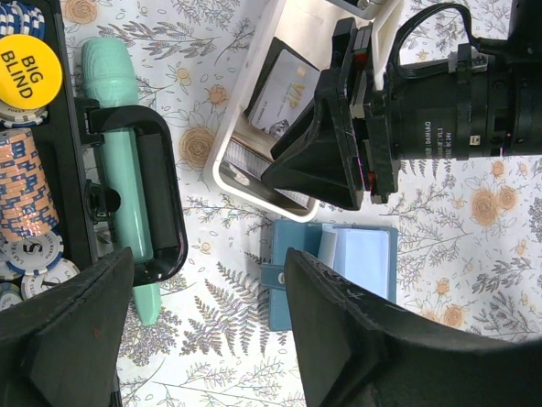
> How far must I translate sideways so my jaws align with the white tray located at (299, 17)?
a) left: 9 centimeters
b) right: 9 centimeters
b
> From the tips of the fingers, how far forward along the approach axis is the white tray?
a) 8 centimeters
b) 34 centimeters
c) 17 centimeters
b
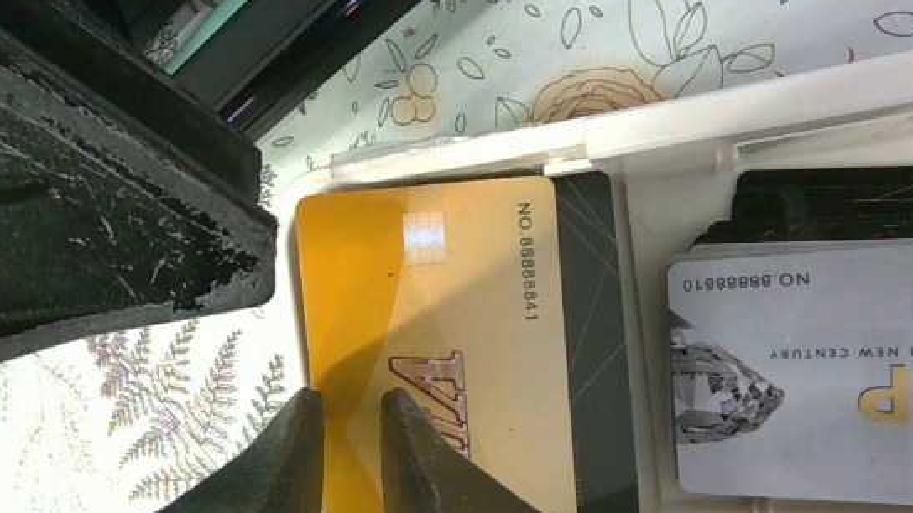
> How far must I translate sideways so my jaws align with the silver VIP card located at (863, 354)?
a) left: 11 centimeters
b) right: 11 centimeters
b
> From the tips of the fingers, how far forward along the approach axis is the gold card located at (428, 259)?
a) 2 centimeters
b) 1 centimeter
a
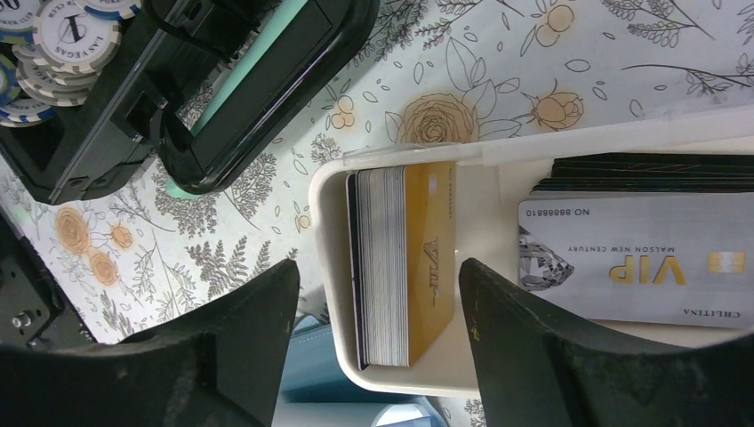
> How far must I translate sideways so my jaws align with the silver VIP card located at (635, 258)?
a) right: 11 centimeters
b) left: 11 centimeters
a
> From the tips of the fingers, how far forward along the approach axis is the gold card located at (430, 177)?
a) 4 centimeters
b) 7 centimeters
c) 10 centimeters
d) 5 centimeters
a
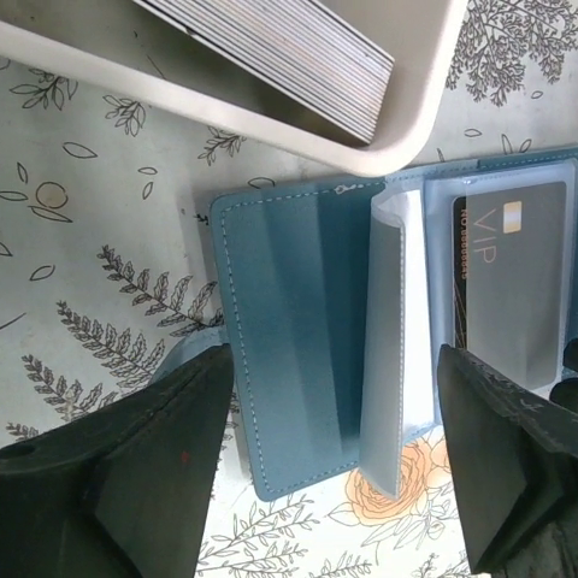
> How far must I translate sideways so my jaws align with the white tray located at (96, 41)?
a) right: 6 centimeters
b) left: 6 centimeters
b
> From the tips of the fingers, how far forward along the approach axis is the white tray?
a) 2 centimeters
b) 4 centimeters
c) 8 centimeters
d) 5 centimeters
d
